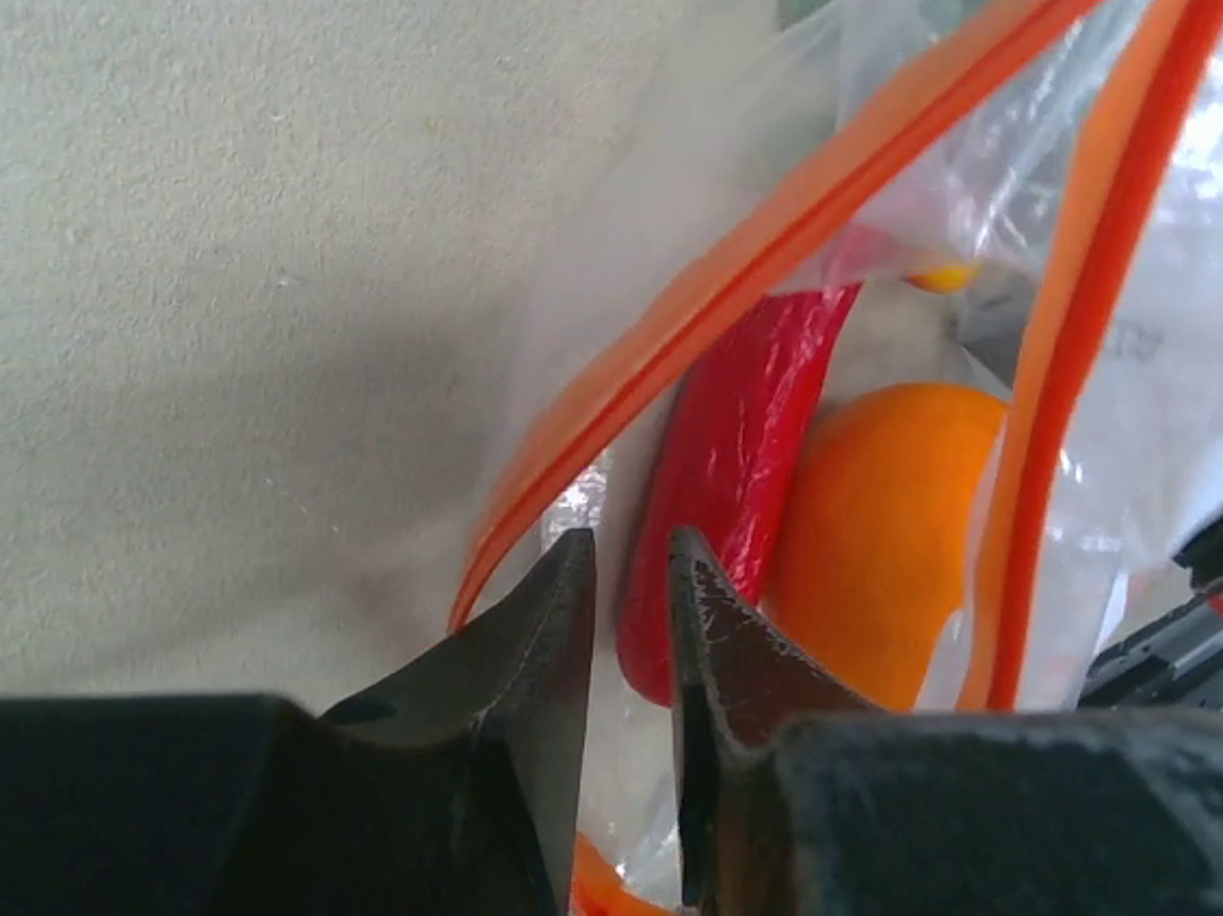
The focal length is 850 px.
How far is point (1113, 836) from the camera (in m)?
0.030
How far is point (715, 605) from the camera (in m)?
0.105
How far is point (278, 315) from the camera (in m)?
0.132
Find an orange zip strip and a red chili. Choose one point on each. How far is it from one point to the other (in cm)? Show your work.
Orange zip strip: at (611, 395), depth ≈ 17.1 cm
Red chili: at (750, 395), depth ≈ 17.9 cm
Offset across the image ≈ 2.9 cm
Depth offset = 17.9 - 17.1 = 0.8 cm
Total distance = √(offset across the image² + depth offset²) = √(2.9² + 0.8²) = 3.0 cm
